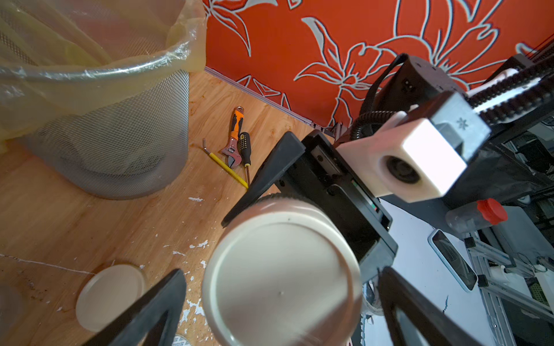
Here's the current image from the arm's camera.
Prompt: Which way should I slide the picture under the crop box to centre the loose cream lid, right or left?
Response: Right

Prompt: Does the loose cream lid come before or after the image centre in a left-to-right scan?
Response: Before

